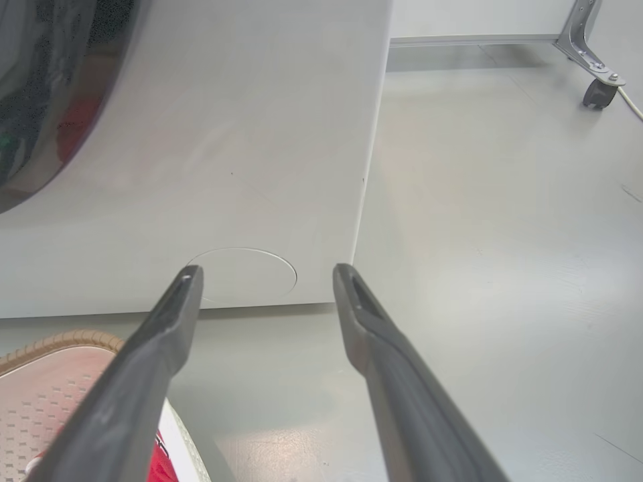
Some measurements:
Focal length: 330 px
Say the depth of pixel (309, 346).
35.5 centimeters
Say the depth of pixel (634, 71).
71.4 centimeters
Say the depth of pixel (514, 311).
37.9 centimeters
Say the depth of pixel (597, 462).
29.0 centimeters
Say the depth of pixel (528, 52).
76.3 centimeters
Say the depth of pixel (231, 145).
16.9 centimeters
